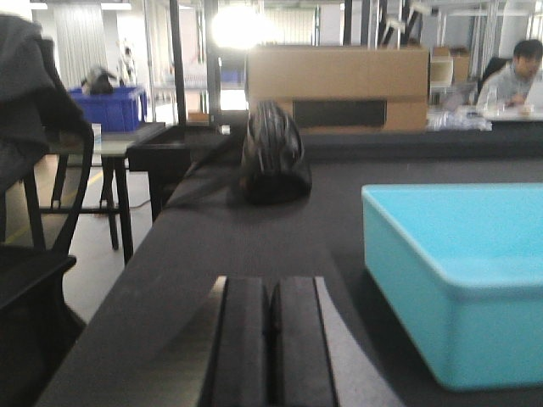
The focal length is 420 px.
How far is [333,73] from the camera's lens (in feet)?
3.400

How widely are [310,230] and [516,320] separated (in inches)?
13.59

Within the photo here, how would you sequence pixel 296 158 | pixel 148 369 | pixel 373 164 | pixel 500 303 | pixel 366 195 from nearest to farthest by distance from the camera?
pixel 148 369
pixel 500 303
pixel 366 195
pixel 296 158
pixel 373 164

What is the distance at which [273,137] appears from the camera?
0.704 meters

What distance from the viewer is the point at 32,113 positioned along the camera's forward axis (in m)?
1.017

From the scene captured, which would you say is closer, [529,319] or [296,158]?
[529,319]

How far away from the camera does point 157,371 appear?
76 millimetres

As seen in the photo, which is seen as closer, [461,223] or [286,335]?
[286,335]

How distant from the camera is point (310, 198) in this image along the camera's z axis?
75.6cm

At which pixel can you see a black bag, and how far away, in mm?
(273, 153), 687 mm

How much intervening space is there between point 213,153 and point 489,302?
78.4 centimetres

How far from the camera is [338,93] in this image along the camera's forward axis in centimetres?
104.8

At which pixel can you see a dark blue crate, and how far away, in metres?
(109, 107), 1.807 metres

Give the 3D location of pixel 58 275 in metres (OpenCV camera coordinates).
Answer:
(-0.430, 0.192, 0.894)

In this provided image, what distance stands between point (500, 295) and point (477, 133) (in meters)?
0.882

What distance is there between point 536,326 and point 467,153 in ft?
2.819

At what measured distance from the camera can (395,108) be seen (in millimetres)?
1067

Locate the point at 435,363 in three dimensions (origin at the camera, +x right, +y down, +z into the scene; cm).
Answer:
(13.0, 13.4, 31.6)

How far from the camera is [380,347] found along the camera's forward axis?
35.1 centimetres
